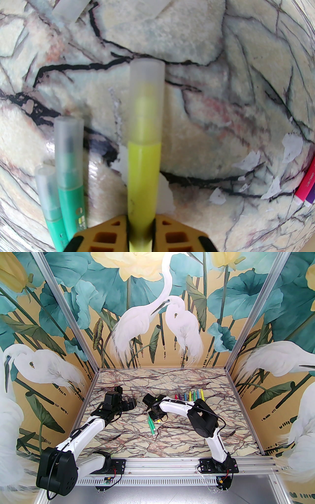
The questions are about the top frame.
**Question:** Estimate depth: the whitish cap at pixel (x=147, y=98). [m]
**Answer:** 0.069

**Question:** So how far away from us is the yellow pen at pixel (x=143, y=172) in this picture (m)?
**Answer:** 0.073

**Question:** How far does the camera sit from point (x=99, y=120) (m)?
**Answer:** 0.080

